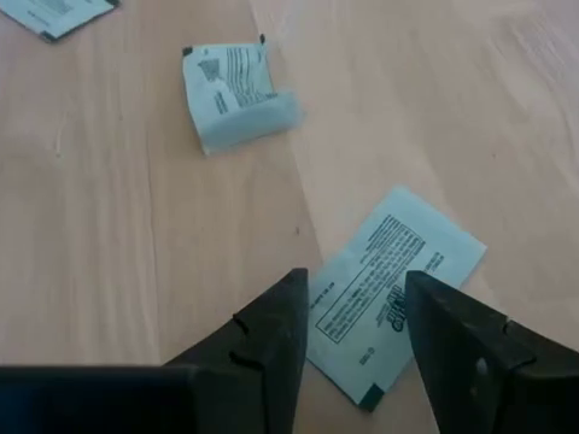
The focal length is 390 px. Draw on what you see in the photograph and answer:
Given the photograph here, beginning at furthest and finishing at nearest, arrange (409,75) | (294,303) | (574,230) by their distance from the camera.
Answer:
(409,75) → (574,230) → (294,303)

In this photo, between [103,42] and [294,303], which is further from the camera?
[103,42]

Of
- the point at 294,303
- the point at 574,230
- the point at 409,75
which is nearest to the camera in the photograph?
the point at 294,303

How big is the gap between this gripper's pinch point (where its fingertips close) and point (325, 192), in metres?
0.027

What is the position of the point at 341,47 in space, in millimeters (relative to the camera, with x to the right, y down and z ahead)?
(18, -58, 133)

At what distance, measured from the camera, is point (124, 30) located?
0.130 metres

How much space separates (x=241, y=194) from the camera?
0.352 ft

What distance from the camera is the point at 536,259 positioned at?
10.3 cm

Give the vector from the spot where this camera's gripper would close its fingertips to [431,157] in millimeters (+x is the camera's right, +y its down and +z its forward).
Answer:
(25, -37, 8)

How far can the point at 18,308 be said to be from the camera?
3.63 inches

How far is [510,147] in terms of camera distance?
0.119 m

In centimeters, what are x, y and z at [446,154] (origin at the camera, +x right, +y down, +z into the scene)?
(4.8, -1.9, 11.7)

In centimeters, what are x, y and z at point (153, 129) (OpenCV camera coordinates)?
(-3.8, -2.5, 11.4)

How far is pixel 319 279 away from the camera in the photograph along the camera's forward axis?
0.324ft

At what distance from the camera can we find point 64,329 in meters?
0.091

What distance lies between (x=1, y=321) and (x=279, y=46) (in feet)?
0.356

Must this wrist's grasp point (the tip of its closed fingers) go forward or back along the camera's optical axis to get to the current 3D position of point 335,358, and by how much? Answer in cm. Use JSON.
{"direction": "back", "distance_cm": 1.7}

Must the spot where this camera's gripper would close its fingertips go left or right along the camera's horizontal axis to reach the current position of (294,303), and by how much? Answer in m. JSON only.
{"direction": "left", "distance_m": 0.017}

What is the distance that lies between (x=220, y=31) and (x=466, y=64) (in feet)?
0.282

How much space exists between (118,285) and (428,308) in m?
0.072

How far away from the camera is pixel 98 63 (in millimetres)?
124

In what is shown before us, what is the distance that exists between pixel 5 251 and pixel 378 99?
110 millimetres

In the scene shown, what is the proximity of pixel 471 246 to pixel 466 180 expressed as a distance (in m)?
0.021

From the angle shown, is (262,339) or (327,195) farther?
(327,195)

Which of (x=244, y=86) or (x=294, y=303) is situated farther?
(x=244, y=86)

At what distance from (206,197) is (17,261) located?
46mm

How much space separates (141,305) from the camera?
0.307 feet
